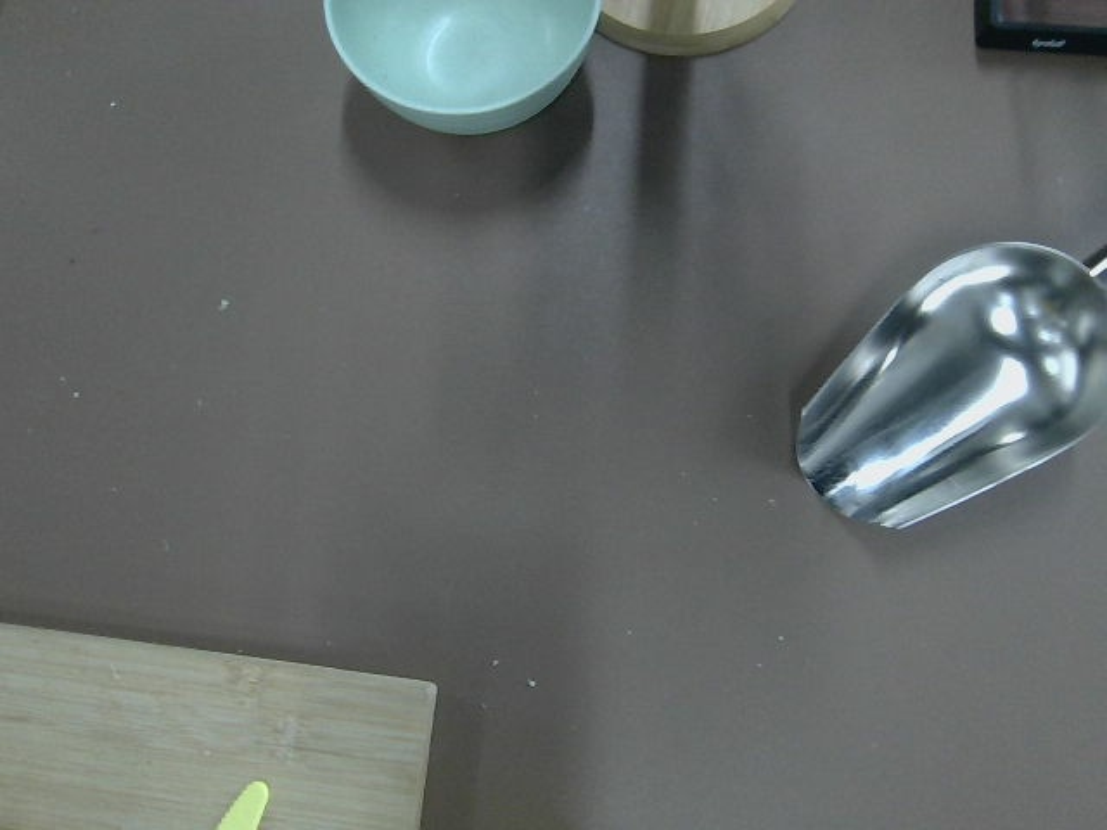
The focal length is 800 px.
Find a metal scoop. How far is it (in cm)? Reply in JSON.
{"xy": [978, 379], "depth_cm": 36.3}
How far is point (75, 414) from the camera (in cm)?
41.6
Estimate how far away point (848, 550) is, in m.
0.379
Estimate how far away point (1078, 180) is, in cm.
40.7
